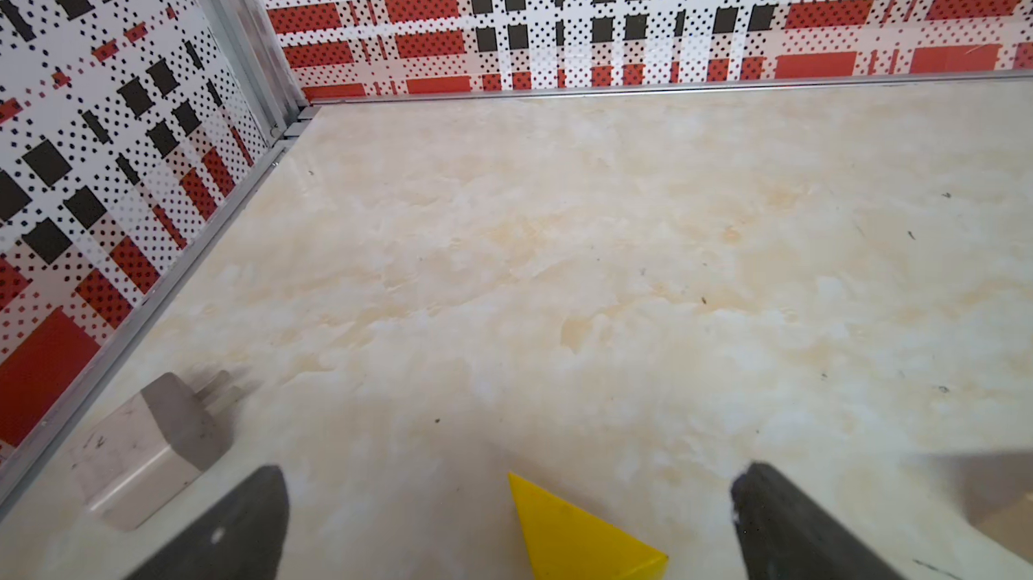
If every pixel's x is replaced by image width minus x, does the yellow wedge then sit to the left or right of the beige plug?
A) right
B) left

B

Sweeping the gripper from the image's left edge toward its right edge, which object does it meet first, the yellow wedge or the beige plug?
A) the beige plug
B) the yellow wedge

A

